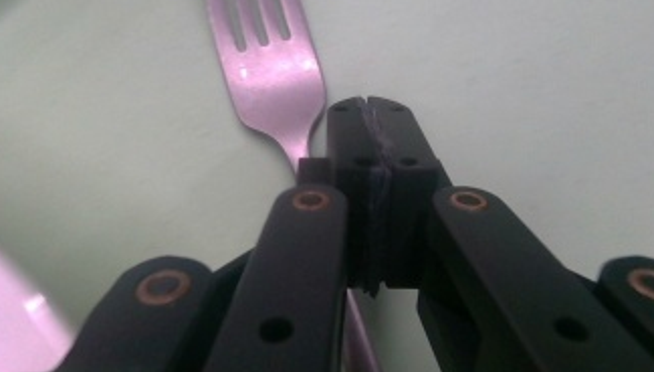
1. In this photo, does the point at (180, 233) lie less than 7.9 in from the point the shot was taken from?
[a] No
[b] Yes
[b] Yes
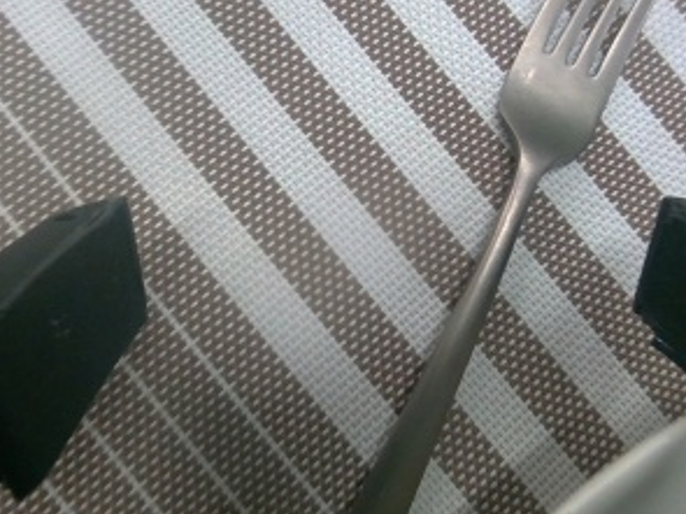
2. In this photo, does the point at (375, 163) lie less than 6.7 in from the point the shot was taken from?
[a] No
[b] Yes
[b] Yes
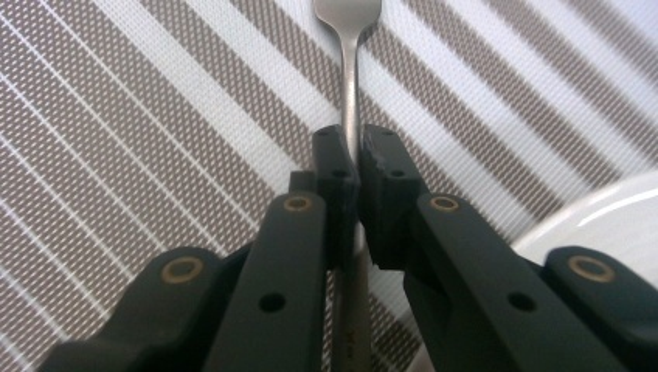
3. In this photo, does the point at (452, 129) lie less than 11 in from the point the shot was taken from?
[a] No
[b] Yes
[b] Yes
